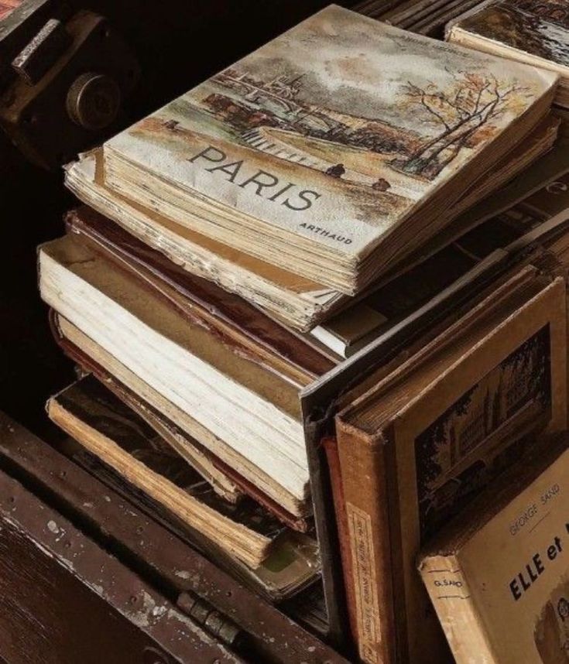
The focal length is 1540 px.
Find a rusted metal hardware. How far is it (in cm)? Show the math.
Pixel: (42, 52)
Opposite edges: (21, 77), (63, 24)
Apparent size = √((63 − 21)² + (77 − 24)²) = 68 px
Physical size ≈ 3.8 cm
Depth = focal length × physical size / apparent size = 1540 × 3.8 / 68 = 86.1 cm
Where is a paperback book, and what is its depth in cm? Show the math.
Pixel: (331, 145)
Opposite edges: (105, 185), (551, 98)
Apparent size = √((551 − 105)² + (185 − 98)²) = 454 px
Physical size ≈ 24.3 cm
Depth = focal length × physical size / apparent size = 1540 × 24.3 / 454 = 82.4 cm
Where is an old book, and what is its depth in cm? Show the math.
Pixel: (255, 272)
Opposite edges: (81, 199), (561, 148)
Apparent size = √((561 − 81)² + (199 − 148)²) = 483 px
Physical size ≈ 25.3 cm
Depth = focal length × physical size / apparent size = 1540 × 25.3 / 483 = 80.7 cm
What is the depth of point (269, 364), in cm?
80.6
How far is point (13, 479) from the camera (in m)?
0.917
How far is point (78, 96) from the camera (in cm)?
88.2
